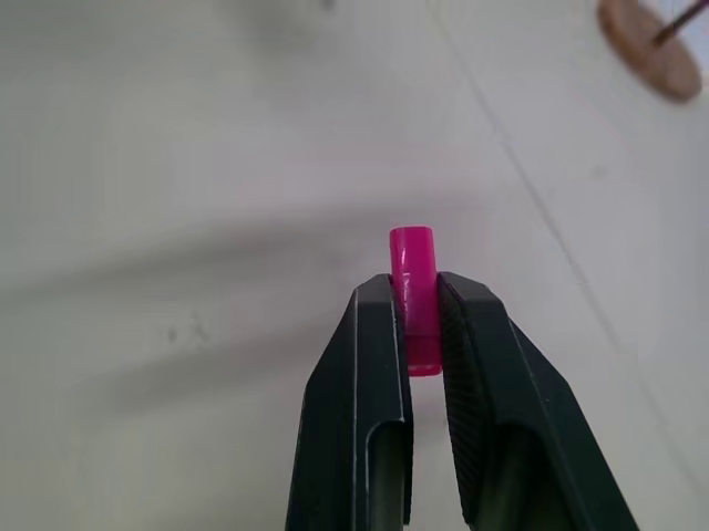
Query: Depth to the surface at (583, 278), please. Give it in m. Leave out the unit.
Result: 0.242
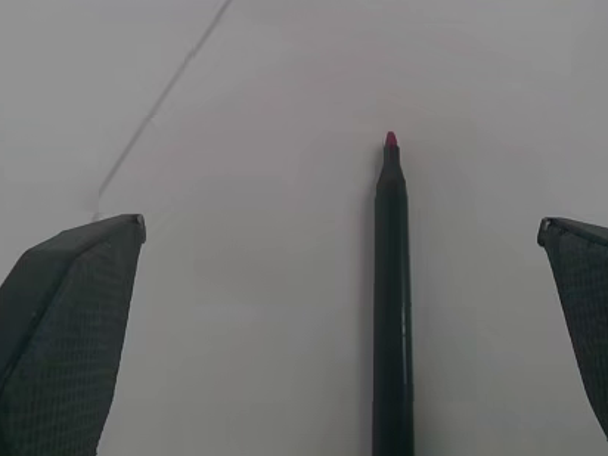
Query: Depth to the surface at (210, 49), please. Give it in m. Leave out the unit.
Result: 0.240
